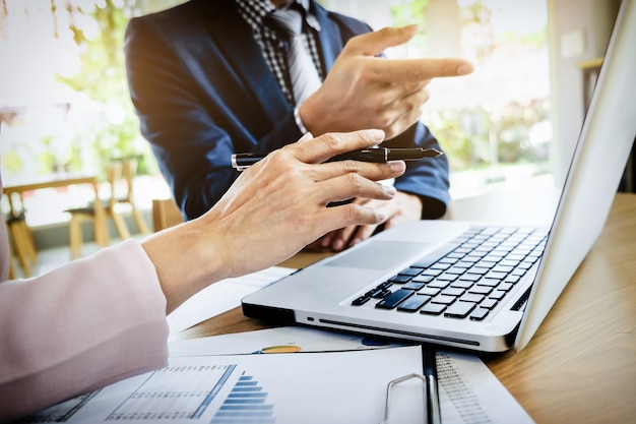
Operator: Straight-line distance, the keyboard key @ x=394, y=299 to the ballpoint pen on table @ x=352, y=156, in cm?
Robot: 11.2 cm
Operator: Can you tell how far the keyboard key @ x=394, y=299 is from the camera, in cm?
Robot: 44.3 cm
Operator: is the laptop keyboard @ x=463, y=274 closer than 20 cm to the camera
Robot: No
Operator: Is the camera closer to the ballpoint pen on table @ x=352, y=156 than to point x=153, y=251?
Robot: No
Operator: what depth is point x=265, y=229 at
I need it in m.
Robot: 0.446 m
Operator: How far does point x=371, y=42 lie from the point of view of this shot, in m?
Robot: 0.603 m
